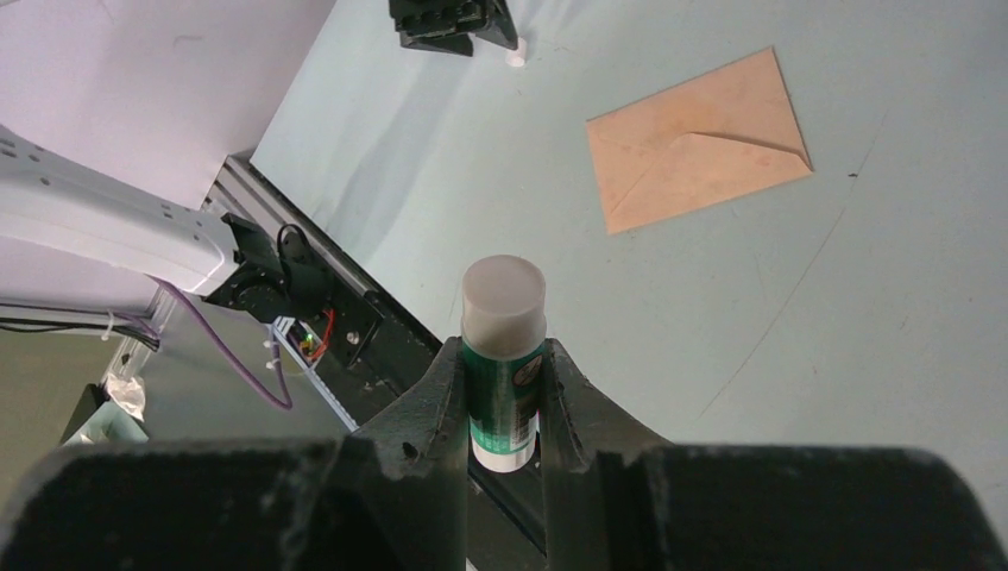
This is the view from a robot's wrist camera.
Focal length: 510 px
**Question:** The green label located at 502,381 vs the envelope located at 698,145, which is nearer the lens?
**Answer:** the green label

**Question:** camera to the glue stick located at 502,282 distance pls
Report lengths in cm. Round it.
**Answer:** ~11 centimeters

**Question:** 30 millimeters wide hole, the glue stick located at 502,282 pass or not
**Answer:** yes

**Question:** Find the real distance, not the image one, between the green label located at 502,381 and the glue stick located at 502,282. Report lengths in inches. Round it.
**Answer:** ~1 inch

